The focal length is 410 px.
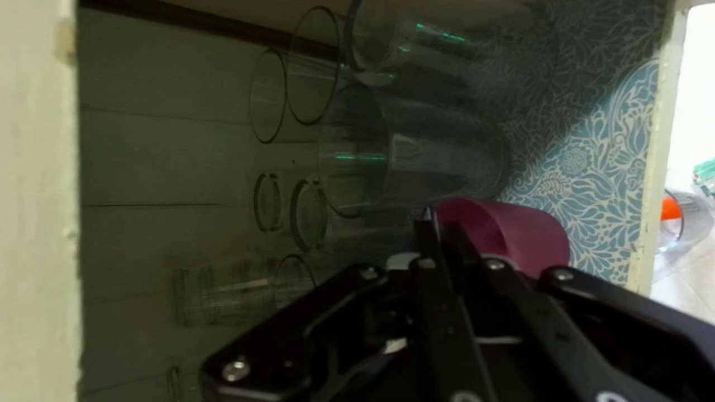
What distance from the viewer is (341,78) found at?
10.79 inches

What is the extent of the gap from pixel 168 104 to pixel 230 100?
0.186 ft

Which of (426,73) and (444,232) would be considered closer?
(444,232)

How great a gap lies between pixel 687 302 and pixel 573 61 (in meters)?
0.426

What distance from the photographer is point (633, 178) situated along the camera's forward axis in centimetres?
25.1

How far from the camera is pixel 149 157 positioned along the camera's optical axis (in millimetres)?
371

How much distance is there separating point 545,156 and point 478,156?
47 millimetres

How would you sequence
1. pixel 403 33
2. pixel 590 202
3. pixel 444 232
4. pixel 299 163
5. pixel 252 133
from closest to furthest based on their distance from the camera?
pixel 444 232 → pixel 403 33 → pixel 590 202 → pixel 299 163 → pixel 252 133

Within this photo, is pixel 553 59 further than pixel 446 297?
Yes

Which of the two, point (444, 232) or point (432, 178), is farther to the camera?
point (432, 178)

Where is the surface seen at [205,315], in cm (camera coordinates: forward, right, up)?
(36.4, -13.7, -10.0)

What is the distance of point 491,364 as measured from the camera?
3.46 inches

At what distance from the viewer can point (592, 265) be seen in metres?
0.272

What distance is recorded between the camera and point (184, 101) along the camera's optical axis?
382 mm

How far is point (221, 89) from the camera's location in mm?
399

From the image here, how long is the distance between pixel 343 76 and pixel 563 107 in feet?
0.507

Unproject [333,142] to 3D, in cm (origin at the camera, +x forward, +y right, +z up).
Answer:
(29.0, -1.9, 4.3)

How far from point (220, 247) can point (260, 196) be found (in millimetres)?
65

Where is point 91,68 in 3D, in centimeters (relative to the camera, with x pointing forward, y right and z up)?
(34.1, -22.3, 11.1)

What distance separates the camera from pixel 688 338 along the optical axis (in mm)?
94

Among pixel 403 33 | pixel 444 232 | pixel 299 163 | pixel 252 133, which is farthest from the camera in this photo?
pixel 252 133

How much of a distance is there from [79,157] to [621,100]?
0.407 m

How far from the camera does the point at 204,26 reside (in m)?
0.384
